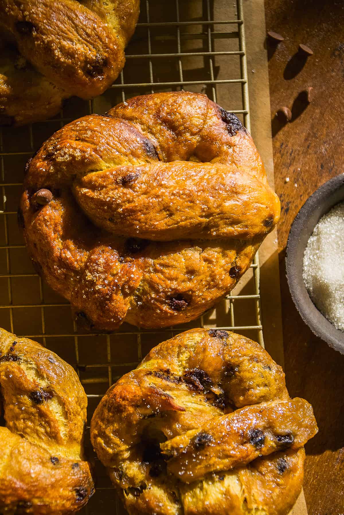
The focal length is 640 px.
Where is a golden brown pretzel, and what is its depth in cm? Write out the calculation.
Location: (147, 209)
Opposite edges: (34, 260), (259, 157)
Span in pixels = sqrt((259 - 34)^2 + (260 - 157)^2) = 247 px
Real span ≈ 12.0 cm
Depth = focal length * real span / span in pixels = 640 * 12.0 / 247 = 31.1 cm
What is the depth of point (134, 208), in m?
0.302
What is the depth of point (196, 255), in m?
0.310
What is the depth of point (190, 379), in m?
0.307
